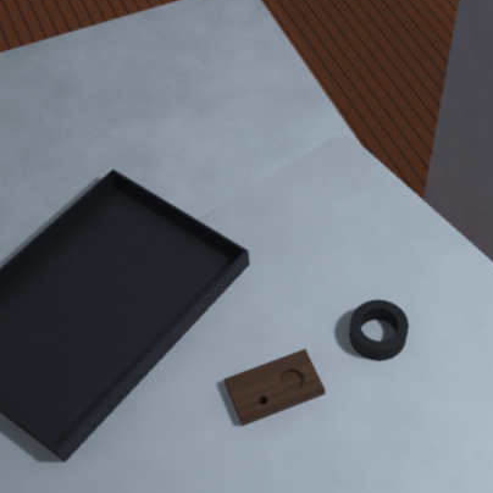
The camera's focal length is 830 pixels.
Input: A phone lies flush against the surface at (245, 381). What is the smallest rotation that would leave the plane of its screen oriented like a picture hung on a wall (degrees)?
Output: approximately 90°
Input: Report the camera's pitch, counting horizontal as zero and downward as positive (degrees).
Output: approximately 53°
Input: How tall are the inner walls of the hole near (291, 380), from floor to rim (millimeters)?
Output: approximately 4 mm
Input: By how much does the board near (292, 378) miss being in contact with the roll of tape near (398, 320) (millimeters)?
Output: approximately 39 mm
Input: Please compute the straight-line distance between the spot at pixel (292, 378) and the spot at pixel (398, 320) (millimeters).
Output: approximately 102 mm
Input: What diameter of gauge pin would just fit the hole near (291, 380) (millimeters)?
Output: approximately 21 mm
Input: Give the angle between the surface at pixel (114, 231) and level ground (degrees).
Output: approximately 0°
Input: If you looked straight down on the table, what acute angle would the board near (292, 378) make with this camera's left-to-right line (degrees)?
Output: approximately 20°
